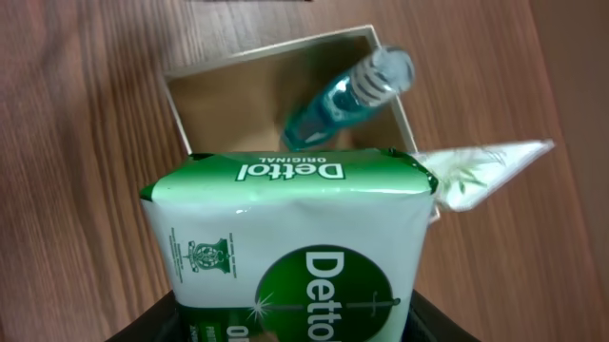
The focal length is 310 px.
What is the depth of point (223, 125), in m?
0.329
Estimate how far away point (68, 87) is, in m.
0.292
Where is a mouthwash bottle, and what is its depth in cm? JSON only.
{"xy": [332, 104], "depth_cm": 22.2}
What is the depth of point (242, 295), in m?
0.063
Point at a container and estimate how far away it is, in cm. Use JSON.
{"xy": [238, 104], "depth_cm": 33.5}
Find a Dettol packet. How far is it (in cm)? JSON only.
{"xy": [284, 218], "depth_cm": 5.7}
